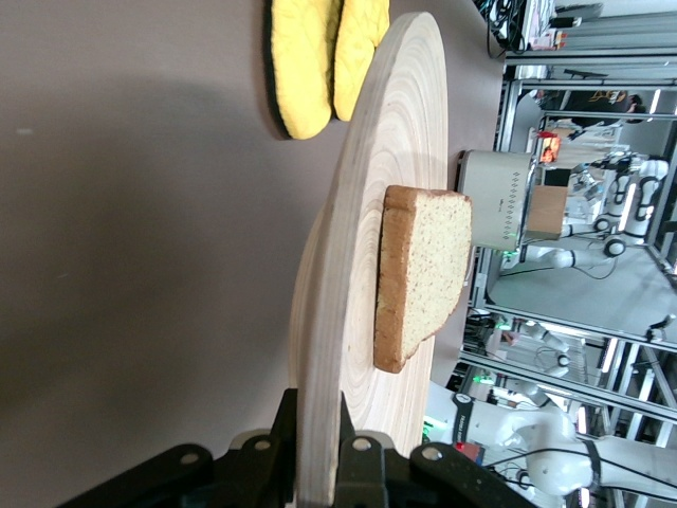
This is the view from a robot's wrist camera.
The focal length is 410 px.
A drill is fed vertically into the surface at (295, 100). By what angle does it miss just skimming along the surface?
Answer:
85°
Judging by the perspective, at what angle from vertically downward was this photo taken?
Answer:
64°
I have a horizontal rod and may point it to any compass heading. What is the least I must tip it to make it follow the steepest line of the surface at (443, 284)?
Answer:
5°
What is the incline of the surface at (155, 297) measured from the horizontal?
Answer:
0°
